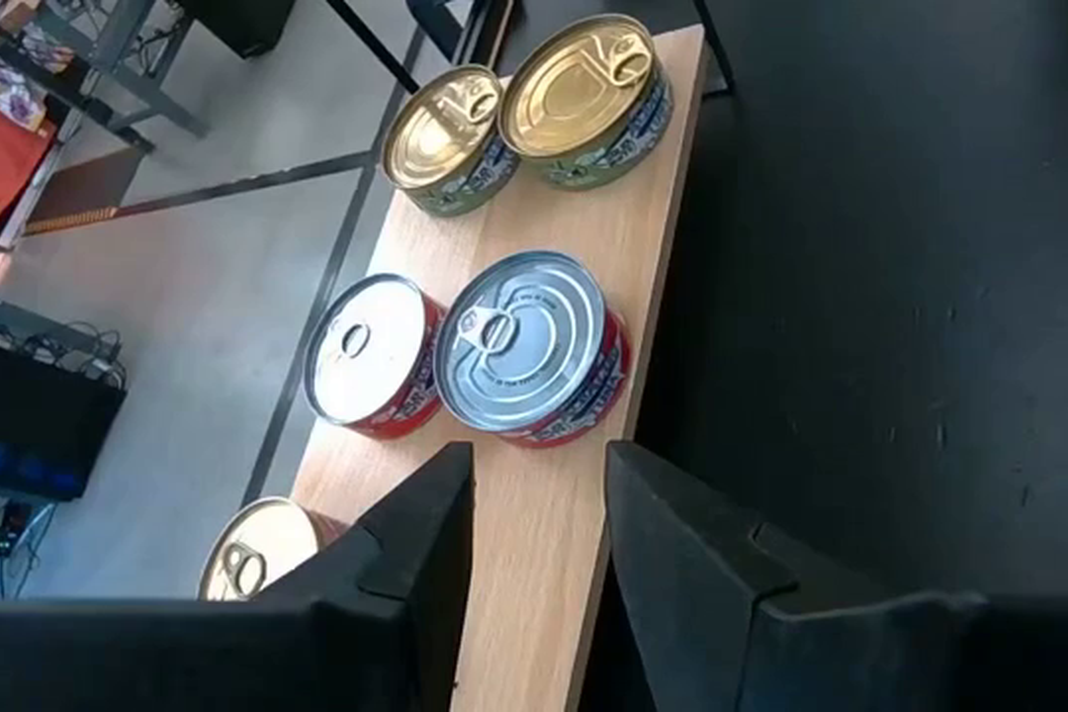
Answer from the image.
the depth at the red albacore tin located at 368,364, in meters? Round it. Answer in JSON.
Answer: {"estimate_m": 0.33}
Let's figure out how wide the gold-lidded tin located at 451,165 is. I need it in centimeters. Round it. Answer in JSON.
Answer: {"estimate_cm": 8}
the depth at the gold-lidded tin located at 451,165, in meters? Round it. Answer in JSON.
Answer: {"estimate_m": 0.36}
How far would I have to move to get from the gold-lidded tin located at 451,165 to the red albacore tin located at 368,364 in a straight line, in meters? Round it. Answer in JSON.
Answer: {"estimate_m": 0.12}
